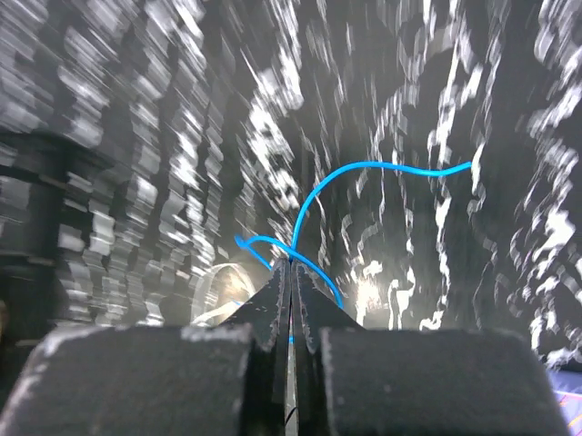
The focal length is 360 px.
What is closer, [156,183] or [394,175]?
[394,175]

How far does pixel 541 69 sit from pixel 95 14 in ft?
1.90

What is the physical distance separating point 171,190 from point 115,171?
0.08 m

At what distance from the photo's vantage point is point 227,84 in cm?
45.5

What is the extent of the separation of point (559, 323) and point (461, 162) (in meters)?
0.20

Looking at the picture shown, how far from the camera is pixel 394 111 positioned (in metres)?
0.42

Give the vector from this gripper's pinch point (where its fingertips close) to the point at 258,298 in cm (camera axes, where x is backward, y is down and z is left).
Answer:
(4.6, 0.3, 0.9)

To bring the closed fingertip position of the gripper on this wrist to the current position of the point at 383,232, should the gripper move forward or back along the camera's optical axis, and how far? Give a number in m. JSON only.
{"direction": "forward", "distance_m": 0.266}

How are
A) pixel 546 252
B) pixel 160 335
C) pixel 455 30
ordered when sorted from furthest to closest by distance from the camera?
pixel 455 30 → pixel 546 252 → pixel 160 335

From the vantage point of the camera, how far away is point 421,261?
0.41m

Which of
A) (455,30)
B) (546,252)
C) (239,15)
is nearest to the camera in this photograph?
(546,252)

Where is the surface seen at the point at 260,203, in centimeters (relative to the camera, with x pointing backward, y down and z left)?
(-43.7, -2.2, 4.2)

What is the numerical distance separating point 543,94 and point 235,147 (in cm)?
36.4

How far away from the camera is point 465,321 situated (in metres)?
0.40

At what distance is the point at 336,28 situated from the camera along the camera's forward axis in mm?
441

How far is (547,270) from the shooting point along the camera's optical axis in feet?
1.27

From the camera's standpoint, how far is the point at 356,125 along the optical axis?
42.9 cm

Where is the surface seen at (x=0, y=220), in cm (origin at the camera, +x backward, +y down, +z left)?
(-45.1, -0.2, 37.7)

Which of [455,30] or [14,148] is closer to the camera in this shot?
[14,148]

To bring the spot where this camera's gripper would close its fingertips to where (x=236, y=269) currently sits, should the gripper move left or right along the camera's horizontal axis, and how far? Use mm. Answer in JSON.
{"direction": "left", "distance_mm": 69}

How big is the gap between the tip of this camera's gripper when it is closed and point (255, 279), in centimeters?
29.0

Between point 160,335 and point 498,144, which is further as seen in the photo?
point 498,144

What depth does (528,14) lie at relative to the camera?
411 mm

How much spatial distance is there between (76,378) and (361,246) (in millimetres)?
398

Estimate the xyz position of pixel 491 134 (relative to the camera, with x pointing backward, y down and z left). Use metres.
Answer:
(-0.407, -0.100, -0.227)

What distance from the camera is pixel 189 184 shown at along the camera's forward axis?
45.1 centimetres

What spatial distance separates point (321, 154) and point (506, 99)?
22.2 centimetres
